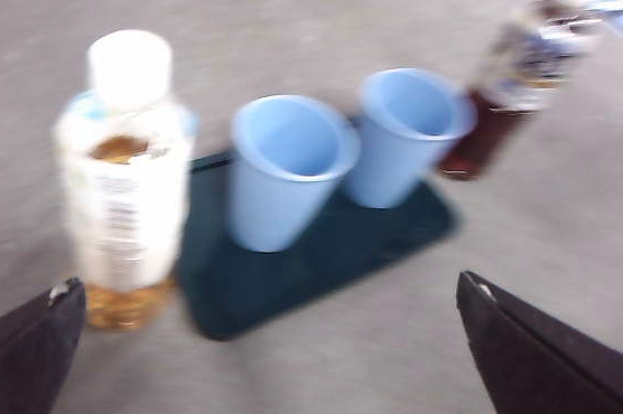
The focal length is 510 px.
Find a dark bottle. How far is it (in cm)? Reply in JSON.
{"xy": [549, 35], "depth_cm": 37.6}
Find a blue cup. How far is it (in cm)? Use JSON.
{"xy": [295, 144], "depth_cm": 40.2}
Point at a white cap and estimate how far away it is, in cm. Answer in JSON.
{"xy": [128, 60], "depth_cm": 22.1}
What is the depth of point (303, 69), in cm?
59.4
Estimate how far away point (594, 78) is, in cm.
72.4
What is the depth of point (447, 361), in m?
0.390
